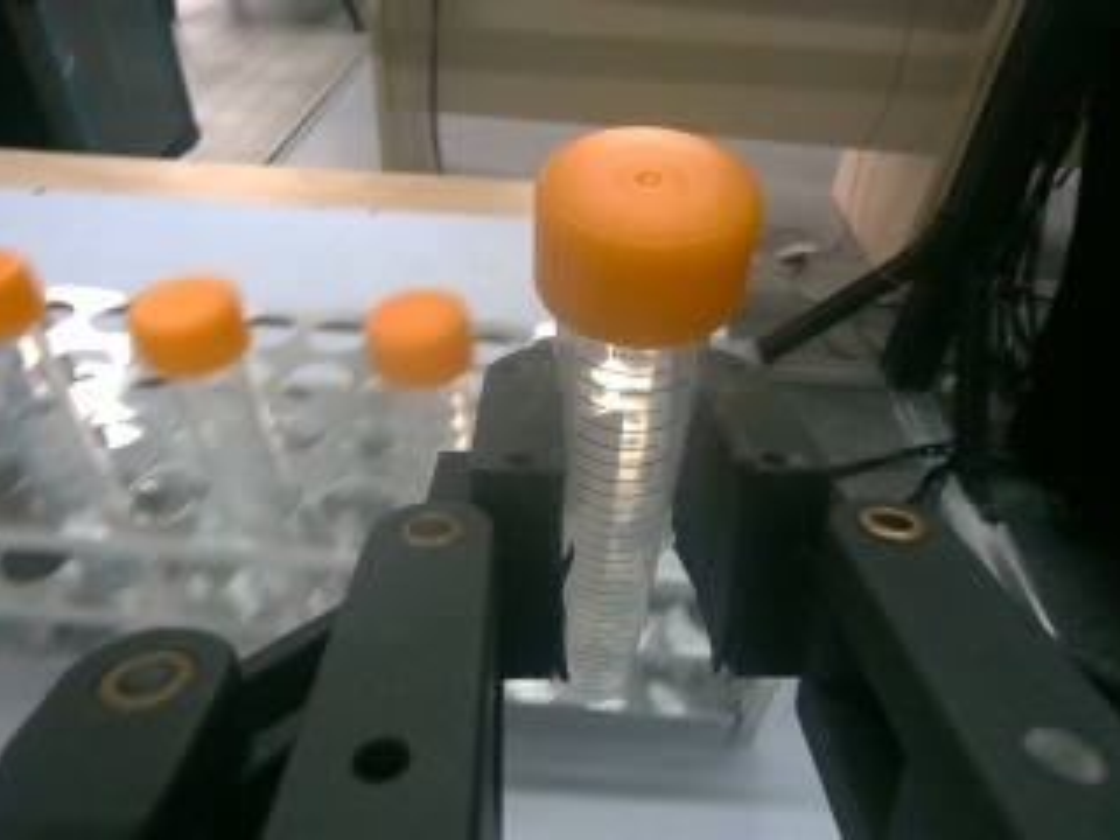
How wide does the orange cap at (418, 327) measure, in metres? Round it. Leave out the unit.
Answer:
0.02
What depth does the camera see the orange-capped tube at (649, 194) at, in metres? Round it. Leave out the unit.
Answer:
0.06
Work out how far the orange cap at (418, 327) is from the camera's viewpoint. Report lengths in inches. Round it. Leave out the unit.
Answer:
6
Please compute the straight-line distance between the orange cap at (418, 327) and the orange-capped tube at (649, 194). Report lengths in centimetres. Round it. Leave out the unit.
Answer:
9
